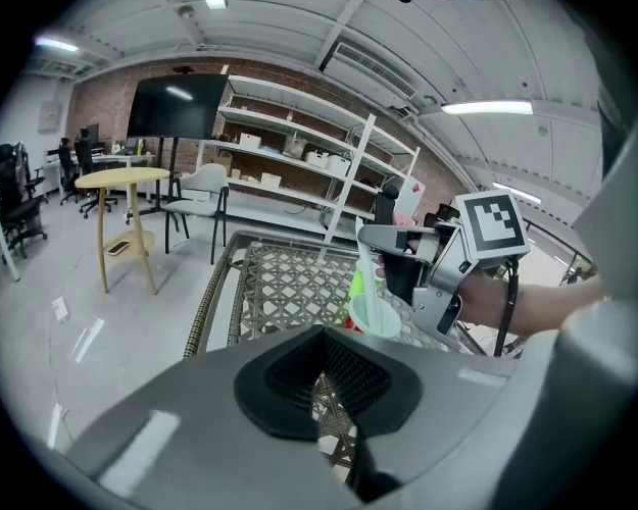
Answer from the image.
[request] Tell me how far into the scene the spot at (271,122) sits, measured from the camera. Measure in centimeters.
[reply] 152.1 cm
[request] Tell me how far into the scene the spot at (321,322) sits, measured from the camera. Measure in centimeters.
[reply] 26.4 cm
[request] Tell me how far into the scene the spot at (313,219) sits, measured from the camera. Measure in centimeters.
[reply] 268.6 cm
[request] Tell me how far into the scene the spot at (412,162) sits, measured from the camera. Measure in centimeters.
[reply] 204.5 cm
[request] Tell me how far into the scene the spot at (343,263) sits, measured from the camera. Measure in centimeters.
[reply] 49.4 cm
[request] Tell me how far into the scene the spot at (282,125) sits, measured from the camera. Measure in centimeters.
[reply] 158.5 cm
